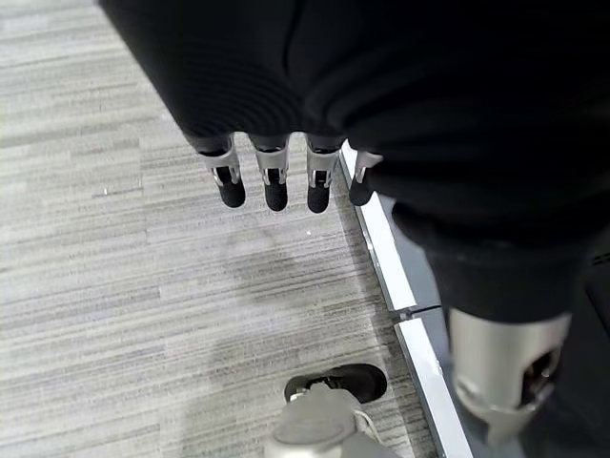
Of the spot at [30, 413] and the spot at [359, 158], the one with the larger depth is the spot at [30, 413].
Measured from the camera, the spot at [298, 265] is 64.8 cm away.
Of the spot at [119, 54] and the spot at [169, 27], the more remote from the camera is the spot at [119, 54].
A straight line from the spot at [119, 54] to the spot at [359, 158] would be 102.5 cm long.
